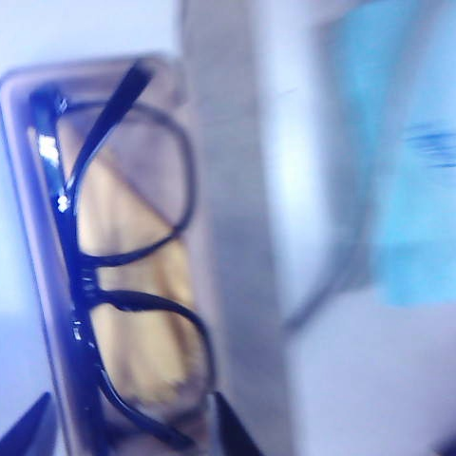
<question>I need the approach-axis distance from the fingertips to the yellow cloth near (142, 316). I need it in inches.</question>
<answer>Approximately 3in.</answer>
